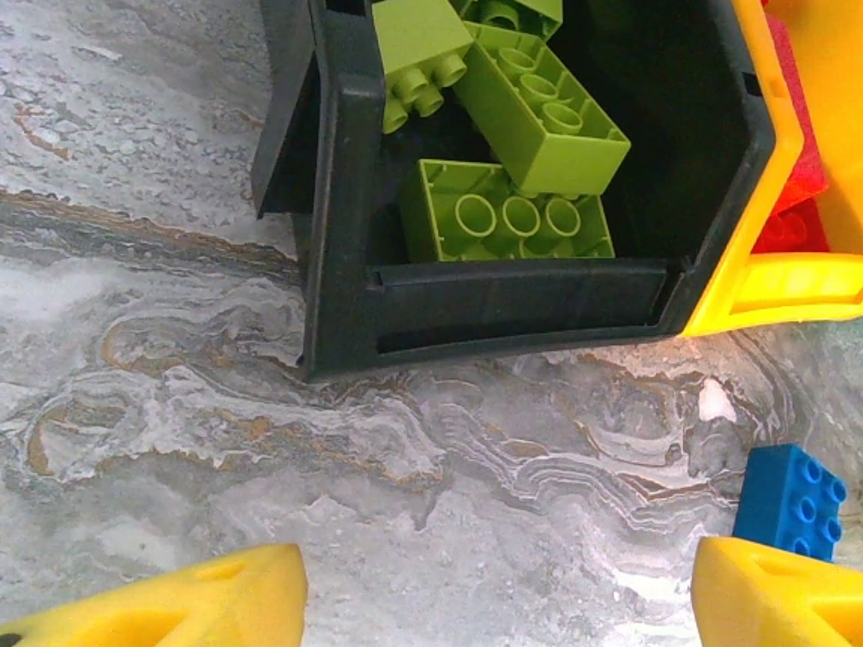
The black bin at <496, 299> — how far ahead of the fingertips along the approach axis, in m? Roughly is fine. around 0.06 m
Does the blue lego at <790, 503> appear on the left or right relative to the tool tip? right
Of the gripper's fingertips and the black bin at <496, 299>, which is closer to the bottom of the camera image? the gripper's fingertips
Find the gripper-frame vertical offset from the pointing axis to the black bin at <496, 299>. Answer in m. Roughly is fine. 0.02 m up
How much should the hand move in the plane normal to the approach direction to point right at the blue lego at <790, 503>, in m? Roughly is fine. 0.11 m right, 0.07 m down
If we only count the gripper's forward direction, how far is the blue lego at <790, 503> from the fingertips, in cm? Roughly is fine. around 10 cm
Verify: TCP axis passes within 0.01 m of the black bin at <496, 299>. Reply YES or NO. NO
